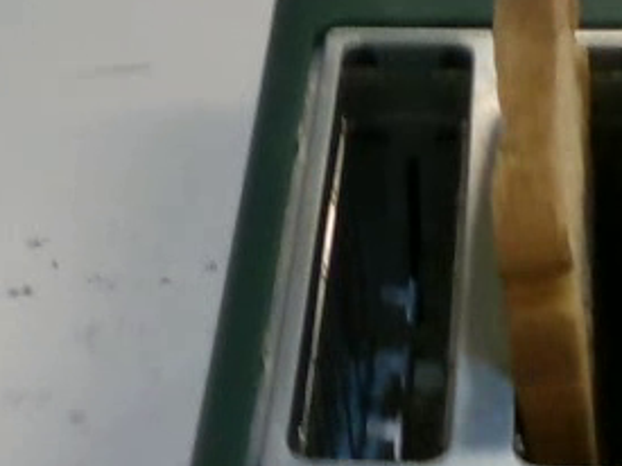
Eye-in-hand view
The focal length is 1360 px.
Estimate, in the real 3D scene, the distance from pixel (121, 304) to pixel (473, 39). Measure in cm.
Answer:
approx. 21.1cm
What's the difference between how far pixel (186, 59) is and how far pixel (121, 304) is from the camera? Measure in cm.
Answer:
approx. 8.3cm
How far does pixel (580, 55) lie from the point of view of this shot? Measure in cm.
Answer:
approx. 34.3cm
How far from the camera would you say pixel (473, 39) is? Measure in cm.
Answer:
approx. 36.3cm
Give me the direct distance from pixel (46, 105) to pixel (186, 59). Measure in cm.
Answer:
approx. 6.2cm
Does pixel (46, 105) appear deeper in the image than pixel (510, 14)? Yes or no?
Answer:
yes
